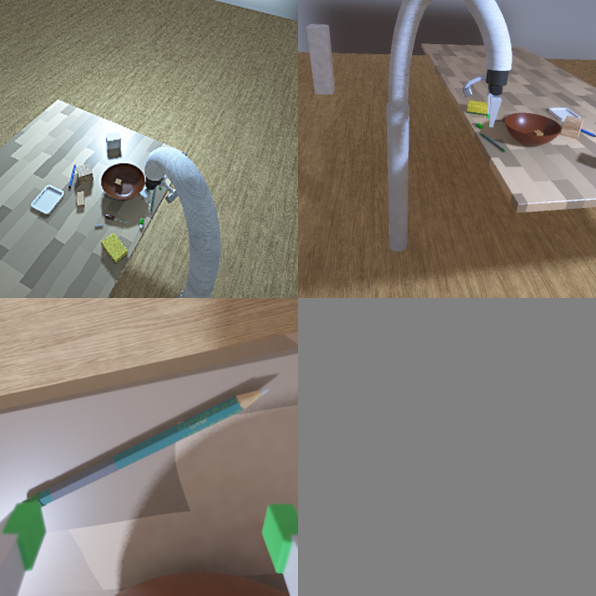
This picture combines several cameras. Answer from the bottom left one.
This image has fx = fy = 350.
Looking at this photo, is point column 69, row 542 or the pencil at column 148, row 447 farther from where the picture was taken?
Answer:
Point column 69, row 542.
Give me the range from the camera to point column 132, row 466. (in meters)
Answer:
0.186 m.
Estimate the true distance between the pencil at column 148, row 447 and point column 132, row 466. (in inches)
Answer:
0.8 in.
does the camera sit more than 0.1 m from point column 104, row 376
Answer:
Yep.
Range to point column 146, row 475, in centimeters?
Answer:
18.8 cm.
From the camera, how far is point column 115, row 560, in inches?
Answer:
8.8 in.
